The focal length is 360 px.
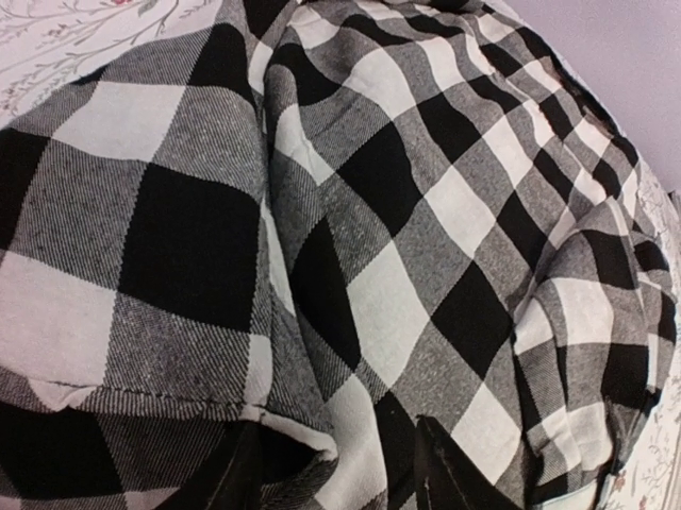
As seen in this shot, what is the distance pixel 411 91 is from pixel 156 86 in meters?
0.138

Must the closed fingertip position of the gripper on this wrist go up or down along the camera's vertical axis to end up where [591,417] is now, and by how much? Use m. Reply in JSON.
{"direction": "down", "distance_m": 0.040}

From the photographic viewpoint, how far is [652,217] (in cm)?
34.0

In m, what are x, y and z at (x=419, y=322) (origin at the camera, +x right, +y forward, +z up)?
(0.035, 0.149, -0.031)

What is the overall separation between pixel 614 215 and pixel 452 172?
13.8 centimetres

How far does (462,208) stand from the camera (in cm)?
18.4

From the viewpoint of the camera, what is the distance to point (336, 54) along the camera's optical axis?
193mm

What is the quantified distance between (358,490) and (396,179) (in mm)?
130

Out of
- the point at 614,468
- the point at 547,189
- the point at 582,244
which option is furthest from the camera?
the point at 547,189

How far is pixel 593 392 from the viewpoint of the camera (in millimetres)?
160

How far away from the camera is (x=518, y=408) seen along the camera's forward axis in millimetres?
154

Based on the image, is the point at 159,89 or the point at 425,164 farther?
the point at 425,164

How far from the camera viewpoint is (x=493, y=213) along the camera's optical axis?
0.194 m

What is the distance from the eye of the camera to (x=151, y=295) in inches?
3.42

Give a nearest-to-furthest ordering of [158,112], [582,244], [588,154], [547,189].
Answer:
1. [158,112]
2. [582,244]
3. [547,189]
4. [588,154]

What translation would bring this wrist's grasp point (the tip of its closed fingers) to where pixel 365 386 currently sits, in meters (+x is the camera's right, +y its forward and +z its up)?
(0.010, 0.035, 0.001)

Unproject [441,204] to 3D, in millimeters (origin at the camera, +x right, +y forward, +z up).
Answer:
(53, 178, 23)

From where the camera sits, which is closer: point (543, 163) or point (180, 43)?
point (180, 43)

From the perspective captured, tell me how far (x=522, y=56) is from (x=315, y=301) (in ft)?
1.070

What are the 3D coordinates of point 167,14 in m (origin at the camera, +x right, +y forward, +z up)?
(-0.102, 0.170, 0.142)

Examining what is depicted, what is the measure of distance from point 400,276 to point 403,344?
28 millimetres

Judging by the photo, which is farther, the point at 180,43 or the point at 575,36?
the point at 575,36

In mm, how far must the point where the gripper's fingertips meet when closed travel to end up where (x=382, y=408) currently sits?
40

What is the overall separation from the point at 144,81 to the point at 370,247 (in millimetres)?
115

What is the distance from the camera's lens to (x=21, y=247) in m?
0.080

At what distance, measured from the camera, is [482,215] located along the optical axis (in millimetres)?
189

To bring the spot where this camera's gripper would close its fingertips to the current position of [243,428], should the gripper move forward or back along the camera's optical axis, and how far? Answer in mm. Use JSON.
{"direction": "back", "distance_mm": 18}
